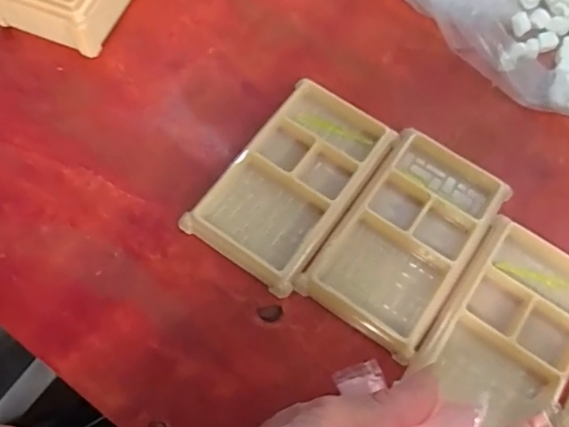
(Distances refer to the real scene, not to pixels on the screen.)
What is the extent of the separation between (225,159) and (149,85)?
7.9 cm

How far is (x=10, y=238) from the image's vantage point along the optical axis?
332mm

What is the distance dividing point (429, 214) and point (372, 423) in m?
0.154

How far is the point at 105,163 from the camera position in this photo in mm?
359

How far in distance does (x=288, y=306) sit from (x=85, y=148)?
172mm

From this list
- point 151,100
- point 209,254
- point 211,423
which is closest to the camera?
point 211,423

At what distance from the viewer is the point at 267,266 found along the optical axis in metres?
0.327

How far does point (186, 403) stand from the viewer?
30.2cm

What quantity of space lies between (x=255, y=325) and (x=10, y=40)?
27.7 cm

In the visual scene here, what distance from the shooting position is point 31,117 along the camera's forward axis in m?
0.371

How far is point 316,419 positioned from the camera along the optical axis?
237 millimetres

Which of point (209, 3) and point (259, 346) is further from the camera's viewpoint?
point (209, 3)

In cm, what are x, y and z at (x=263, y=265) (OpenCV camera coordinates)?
(-1.2, 3.1, 32.8)

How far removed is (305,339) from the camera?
12.50 inches

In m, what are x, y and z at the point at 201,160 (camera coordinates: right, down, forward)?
(-0.056, -0.035, 0.363)

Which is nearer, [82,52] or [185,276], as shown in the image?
[185,276]

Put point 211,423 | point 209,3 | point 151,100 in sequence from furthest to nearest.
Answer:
1. point 209,3
2. point 151,100
3. point 211,423

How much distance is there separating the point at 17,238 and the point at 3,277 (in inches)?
0.98

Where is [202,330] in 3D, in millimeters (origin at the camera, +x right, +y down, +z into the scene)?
(-47, 68, 313)

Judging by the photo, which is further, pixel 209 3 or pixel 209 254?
pixel 209 3

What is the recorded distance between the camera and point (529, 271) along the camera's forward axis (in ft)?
1.116

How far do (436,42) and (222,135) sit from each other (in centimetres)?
17.4

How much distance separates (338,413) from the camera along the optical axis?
0.795 ft
